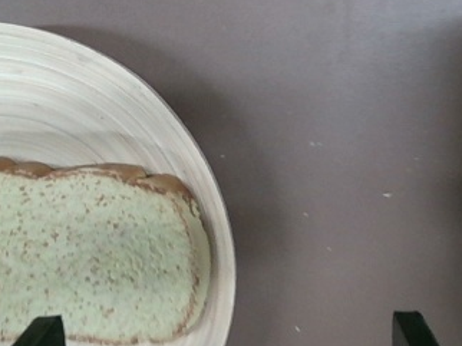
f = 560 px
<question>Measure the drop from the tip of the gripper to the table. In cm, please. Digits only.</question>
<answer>20.3</answer>
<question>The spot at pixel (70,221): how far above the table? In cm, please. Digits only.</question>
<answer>3.5</answer>
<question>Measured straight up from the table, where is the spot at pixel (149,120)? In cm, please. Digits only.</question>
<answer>3.6</answer>
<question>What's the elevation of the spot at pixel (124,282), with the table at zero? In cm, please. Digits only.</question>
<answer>4.0</answer>
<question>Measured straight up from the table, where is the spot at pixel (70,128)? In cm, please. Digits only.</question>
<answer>1.9</answer>
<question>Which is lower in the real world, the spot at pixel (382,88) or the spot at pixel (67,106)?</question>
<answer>spot at pixel (382,88)</answer>
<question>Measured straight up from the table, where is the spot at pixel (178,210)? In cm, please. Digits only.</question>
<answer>5.0</answer>
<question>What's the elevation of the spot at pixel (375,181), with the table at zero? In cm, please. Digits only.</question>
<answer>0.0</answer>
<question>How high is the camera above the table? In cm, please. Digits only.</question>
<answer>35.8</answer>
